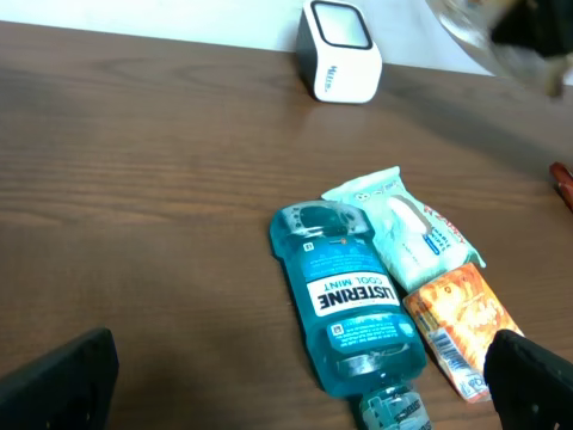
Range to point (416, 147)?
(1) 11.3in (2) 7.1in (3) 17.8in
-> 3
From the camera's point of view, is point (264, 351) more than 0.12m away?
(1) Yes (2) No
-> 1
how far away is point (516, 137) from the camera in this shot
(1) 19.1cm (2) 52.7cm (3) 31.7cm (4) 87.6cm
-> 2
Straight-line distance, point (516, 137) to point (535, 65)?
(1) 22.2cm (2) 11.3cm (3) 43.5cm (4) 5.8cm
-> 1
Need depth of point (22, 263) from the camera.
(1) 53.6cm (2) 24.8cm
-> 2
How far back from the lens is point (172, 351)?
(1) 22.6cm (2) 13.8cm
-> 1
